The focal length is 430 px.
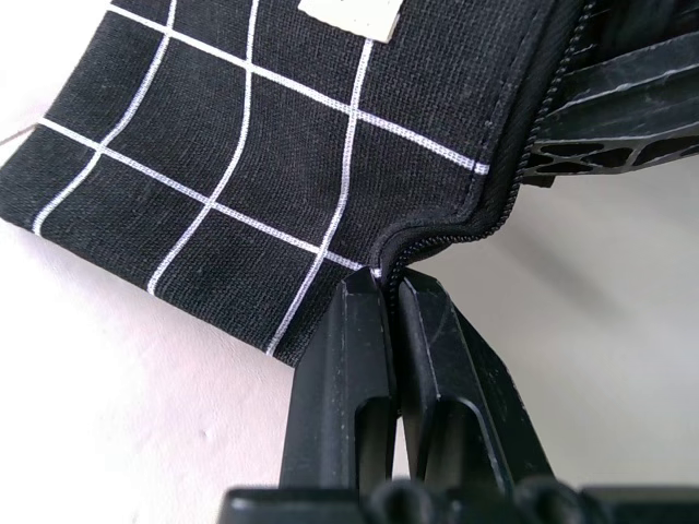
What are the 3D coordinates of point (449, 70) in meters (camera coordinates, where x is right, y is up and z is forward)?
(0.022, 0.043, 0.094)

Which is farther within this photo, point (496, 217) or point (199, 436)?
point (199, 436)

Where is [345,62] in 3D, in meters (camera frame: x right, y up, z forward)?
(-0.001, 0.050, 0.106)

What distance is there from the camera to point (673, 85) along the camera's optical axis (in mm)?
74

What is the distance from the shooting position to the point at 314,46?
110 mm

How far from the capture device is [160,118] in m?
0.132

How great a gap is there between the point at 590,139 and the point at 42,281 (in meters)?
0.149

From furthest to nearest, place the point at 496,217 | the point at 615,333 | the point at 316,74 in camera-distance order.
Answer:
the point at 615,333
the point at 316,74
the point at 496,217

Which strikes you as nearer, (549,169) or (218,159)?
(549,169)

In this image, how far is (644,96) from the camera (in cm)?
7.7

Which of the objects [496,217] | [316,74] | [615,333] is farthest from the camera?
[615,333]

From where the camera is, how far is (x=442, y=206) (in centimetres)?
9.7

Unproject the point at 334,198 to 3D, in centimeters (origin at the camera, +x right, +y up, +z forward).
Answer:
(-0.4, 1.8, 11.6)

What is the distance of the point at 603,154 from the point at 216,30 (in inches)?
4.26

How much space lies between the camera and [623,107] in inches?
3.11

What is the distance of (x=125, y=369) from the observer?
123 millimetres

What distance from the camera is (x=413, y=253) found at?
0.088 m

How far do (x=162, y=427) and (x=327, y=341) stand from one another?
0.076 m

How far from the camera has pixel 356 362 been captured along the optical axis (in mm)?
65

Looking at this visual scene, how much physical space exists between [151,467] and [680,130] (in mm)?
144

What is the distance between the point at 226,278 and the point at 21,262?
0.066 metres

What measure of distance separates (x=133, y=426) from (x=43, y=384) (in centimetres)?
2.9

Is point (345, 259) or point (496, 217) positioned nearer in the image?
point (496, 217)
